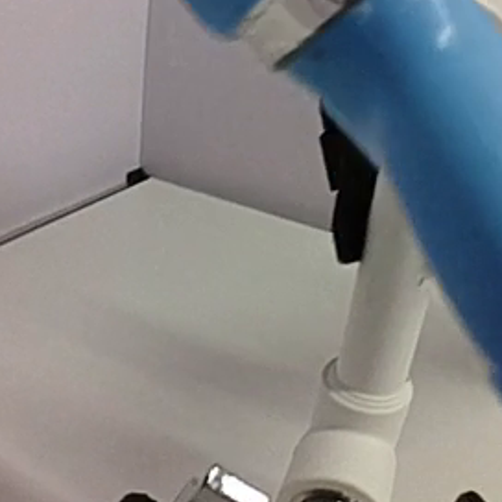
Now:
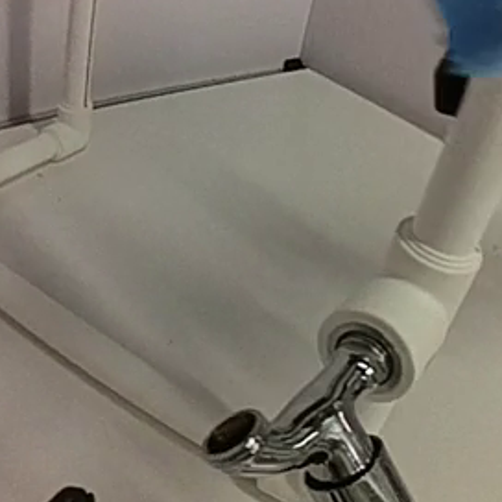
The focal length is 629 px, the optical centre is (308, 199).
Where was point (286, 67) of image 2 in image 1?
[130, 180]
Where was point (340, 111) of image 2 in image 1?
[196, 217]
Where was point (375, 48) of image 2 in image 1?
[216, 143]
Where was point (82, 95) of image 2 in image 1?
out of view
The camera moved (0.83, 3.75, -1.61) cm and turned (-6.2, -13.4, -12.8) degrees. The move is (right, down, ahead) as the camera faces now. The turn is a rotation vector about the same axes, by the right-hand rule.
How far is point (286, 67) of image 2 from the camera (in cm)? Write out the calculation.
In image 1: (130, 180)
Lens distortion: too large to triangulate
Estimated depth ≈ 92.6 cm
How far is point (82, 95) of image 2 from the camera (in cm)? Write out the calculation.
In image 1: out of view, so can't triangulate
Estimated depth ≈ 53.4 cm
